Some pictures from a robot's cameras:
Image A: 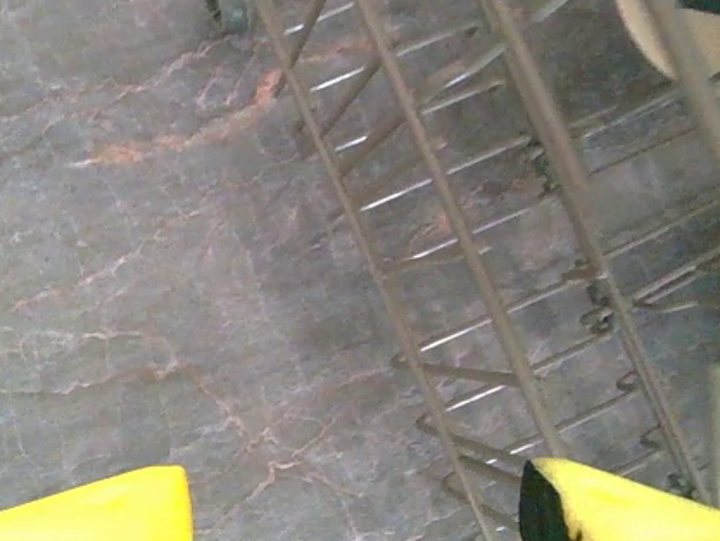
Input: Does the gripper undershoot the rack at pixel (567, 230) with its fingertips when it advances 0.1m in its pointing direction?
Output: Yes
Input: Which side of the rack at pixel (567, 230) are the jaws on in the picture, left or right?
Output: Left
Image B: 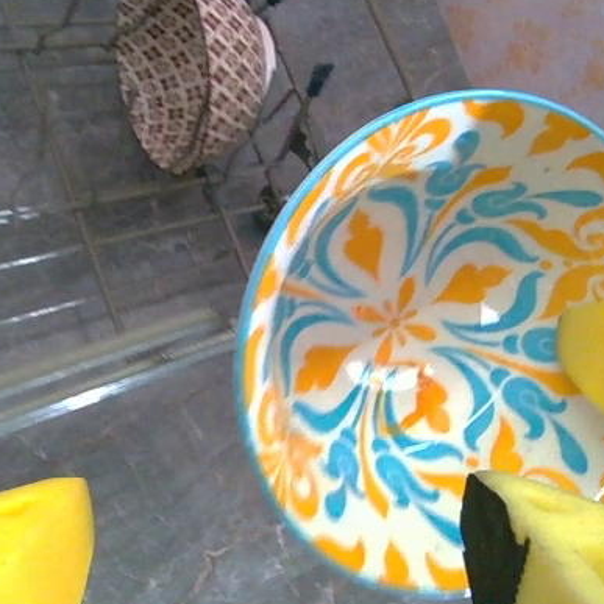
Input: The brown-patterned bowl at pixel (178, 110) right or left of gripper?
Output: Left
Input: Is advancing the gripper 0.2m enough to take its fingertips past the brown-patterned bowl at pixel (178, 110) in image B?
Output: No
